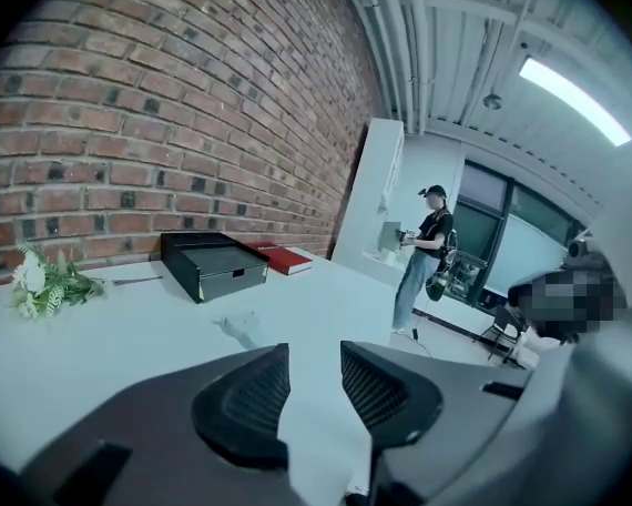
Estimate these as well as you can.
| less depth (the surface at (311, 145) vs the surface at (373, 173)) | The surface at (311, 145) |
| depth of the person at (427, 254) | 1.403 metres |
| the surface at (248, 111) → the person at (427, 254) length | 1.656 metres |
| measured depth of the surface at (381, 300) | 0.581 metres |
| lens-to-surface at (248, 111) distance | 0.450 metres |
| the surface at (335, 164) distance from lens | 1.083 metres |
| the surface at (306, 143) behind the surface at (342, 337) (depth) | 0.436 metres |
